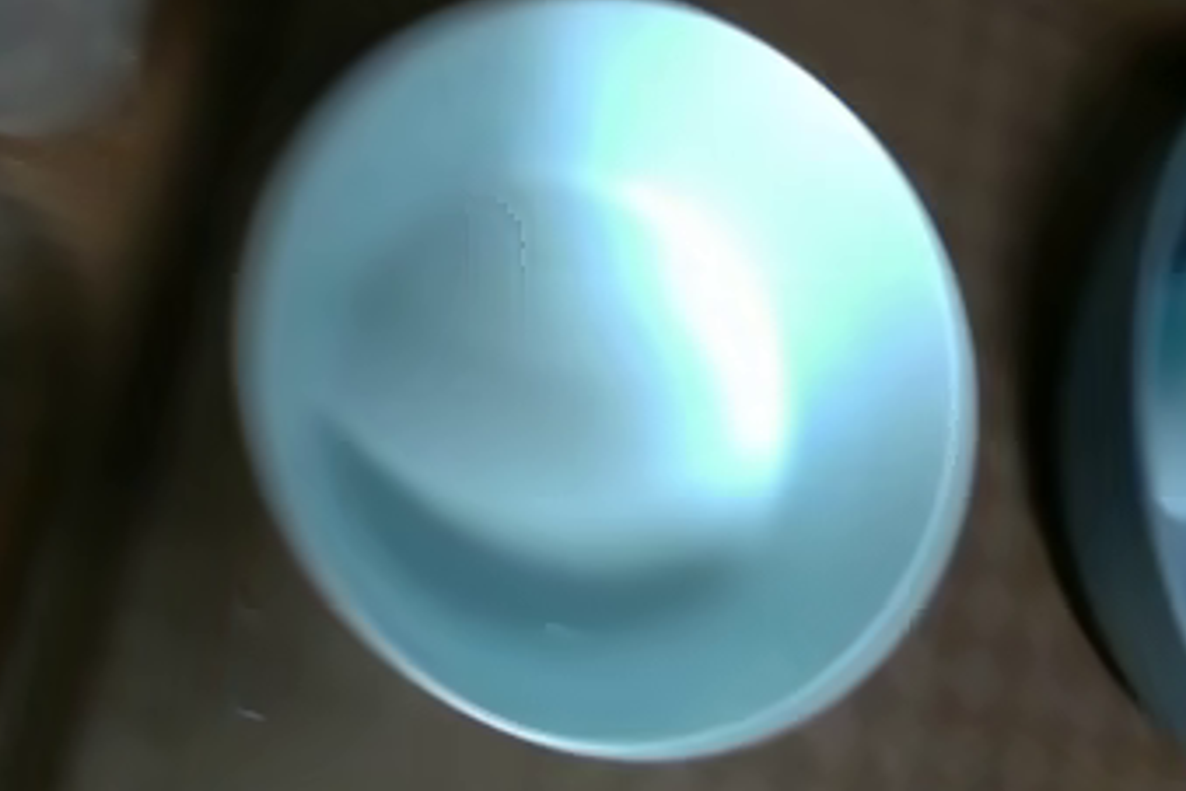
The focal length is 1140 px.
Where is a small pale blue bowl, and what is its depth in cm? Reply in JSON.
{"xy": [603, 348], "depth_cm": 22.3}
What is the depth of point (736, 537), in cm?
22.4
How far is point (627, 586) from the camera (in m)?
0.218
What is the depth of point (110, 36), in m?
0.191
